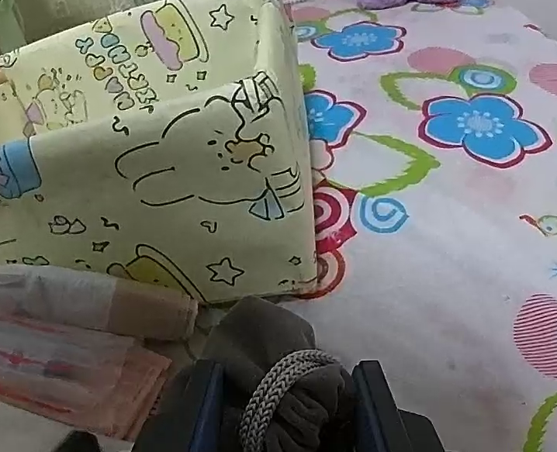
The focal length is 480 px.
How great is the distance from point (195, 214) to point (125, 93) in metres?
0.15

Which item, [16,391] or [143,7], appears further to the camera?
[143,7]

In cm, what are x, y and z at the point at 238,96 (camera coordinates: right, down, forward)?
(-1.2, -3.8, 13.6)

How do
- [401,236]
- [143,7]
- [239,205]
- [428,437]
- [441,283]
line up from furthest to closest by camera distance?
1. [143,7]
2. [401,236]
3. [441,283]
4. [239,205]
5. [428,437]

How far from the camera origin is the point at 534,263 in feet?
0.61

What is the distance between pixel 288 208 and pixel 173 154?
44 millimetres

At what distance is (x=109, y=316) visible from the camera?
0.17 m

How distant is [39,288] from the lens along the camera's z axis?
0.542 ft

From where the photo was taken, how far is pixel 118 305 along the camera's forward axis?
0.17 m

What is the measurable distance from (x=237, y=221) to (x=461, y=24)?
35.4 centimetres

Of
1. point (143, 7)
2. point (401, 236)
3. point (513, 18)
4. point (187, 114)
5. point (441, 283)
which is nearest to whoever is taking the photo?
point (187, 114)

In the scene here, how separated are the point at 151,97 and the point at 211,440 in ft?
0.78

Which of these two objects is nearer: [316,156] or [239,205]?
[239,205]

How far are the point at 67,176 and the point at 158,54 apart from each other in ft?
0.48

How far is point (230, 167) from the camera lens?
152 mm

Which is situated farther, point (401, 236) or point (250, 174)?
point (401, 236)

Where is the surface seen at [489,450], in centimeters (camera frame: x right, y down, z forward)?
(7.0, 7.4, 13.4)

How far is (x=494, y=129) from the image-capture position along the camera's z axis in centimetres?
26.4

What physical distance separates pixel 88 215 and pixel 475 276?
156mm

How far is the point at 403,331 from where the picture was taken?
178 mm

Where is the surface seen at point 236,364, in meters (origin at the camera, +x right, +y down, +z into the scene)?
(-0.011, 0.035, 0.117)

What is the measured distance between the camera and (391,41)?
38.5cm

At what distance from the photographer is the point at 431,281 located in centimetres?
19.2
